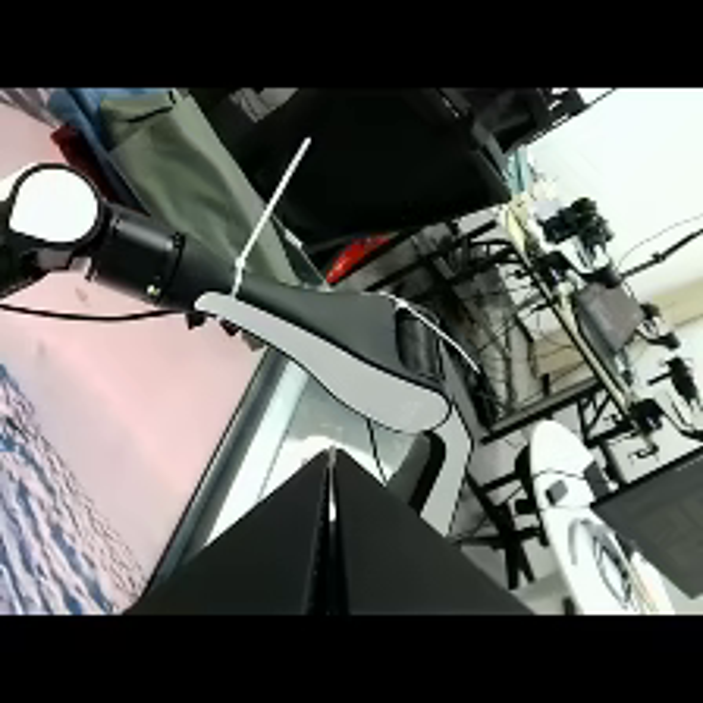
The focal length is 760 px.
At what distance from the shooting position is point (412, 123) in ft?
4.986

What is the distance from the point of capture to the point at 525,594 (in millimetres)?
2159

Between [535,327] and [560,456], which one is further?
[535,327]

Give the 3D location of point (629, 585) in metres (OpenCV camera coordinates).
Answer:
(0.774, 0.573, 1.935)

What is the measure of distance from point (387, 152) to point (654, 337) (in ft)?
7.645

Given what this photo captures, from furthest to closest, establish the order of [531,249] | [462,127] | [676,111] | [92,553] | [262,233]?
[676,111], [531,249], [462,127], [262,233], [92,553]

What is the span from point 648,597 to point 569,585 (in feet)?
1.703

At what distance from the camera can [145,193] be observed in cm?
86.1

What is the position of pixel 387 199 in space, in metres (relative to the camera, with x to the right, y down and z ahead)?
(0.131, -0.361, 1.659)

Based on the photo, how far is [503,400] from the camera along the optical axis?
4.313 meters

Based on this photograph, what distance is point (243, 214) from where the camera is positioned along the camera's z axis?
36.97 inches

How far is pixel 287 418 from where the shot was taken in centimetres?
98.0

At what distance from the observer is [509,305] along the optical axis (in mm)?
4730

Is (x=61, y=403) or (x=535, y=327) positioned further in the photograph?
(x=535, y=327)

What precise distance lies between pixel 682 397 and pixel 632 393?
0.705 ft

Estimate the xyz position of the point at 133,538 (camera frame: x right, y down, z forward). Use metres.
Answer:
(-0.180, 0.163, 0.698)

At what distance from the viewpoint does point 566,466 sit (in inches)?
76.24

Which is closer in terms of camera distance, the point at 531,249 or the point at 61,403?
the point at 61,403

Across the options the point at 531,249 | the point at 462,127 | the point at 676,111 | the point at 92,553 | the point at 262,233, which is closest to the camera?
the point at 92,553

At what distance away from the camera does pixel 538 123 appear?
1674mm

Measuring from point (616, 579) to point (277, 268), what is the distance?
1354 mm

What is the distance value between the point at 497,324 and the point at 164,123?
156.77 inches

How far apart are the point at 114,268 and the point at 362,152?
1196 mm
